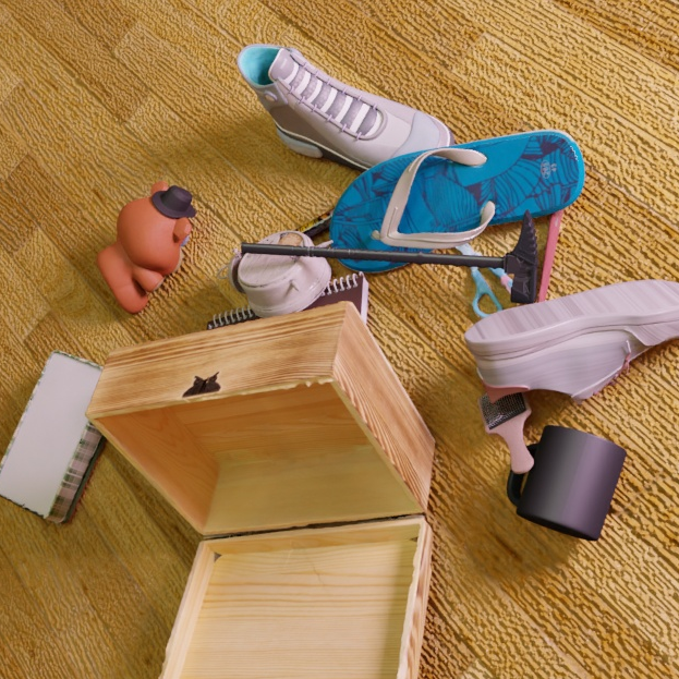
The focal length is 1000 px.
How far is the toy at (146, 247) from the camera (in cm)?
126.3
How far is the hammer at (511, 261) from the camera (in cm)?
105.8
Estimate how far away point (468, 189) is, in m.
1.033
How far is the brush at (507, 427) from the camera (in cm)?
97.0
